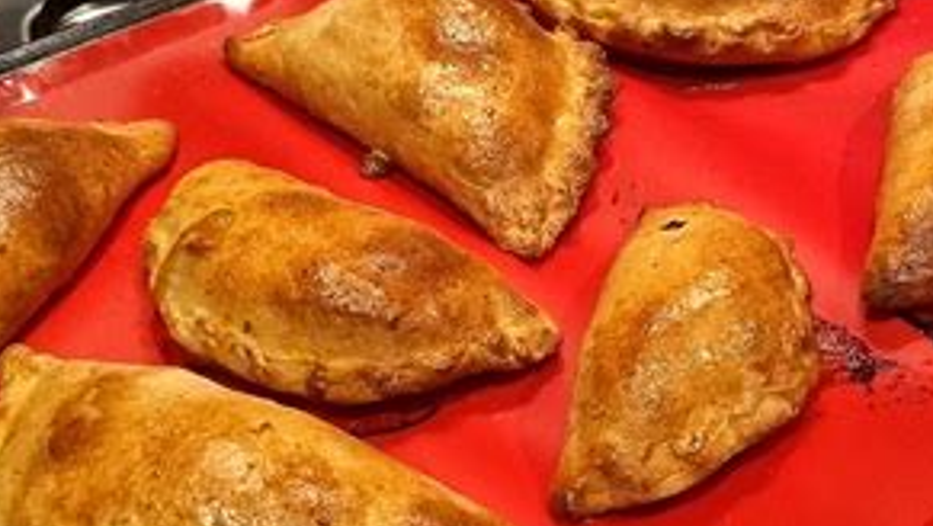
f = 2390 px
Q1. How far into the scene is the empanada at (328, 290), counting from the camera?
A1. 70.8 centimeters.

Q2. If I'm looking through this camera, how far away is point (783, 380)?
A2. 70.5 centimeters.

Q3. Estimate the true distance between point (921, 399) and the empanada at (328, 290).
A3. 18.1 centimeters.

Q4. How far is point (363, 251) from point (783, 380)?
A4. 13.1 centimeters.

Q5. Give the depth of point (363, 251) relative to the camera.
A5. 71.7 centimeters.

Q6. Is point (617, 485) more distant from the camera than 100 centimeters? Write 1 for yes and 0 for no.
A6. 0

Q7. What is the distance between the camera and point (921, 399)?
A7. 71.9 centimeters.

